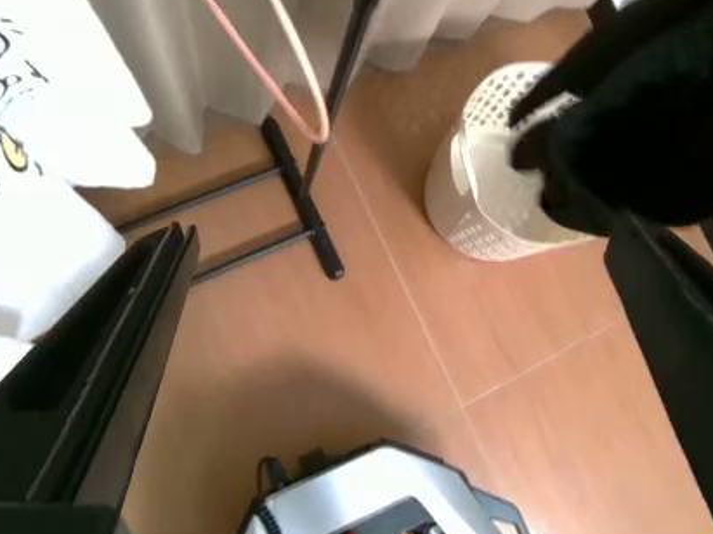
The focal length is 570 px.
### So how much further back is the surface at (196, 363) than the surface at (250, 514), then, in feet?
0.8 feet.

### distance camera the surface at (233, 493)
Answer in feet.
3.9 feet.

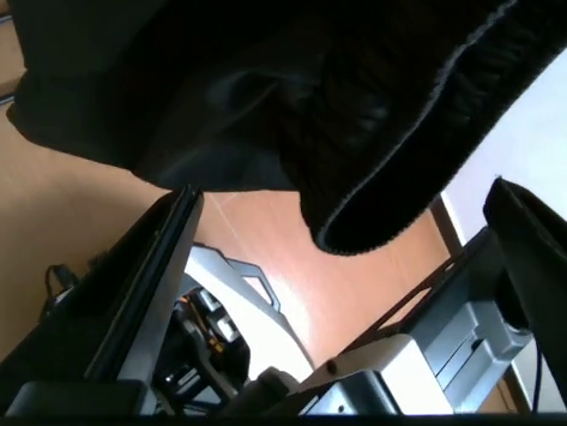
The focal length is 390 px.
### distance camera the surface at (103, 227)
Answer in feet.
3.6 feet.

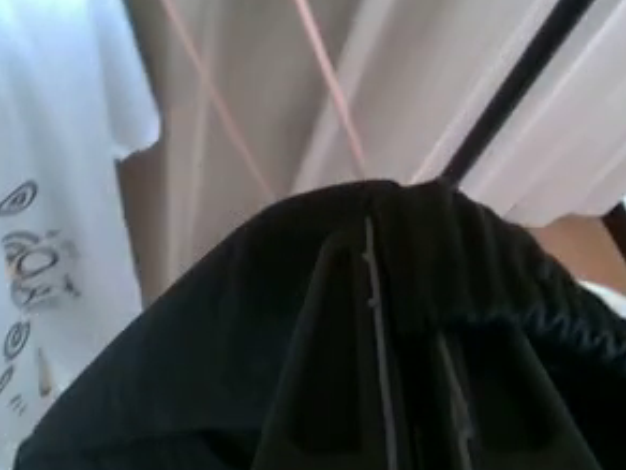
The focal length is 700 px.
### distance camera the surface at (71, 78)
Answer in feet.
1.6 feet.

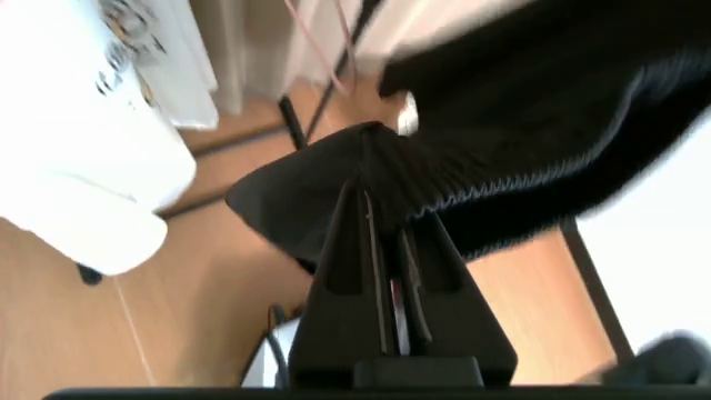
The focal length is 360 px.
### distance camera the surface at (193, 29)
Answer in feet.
2.3 feet.

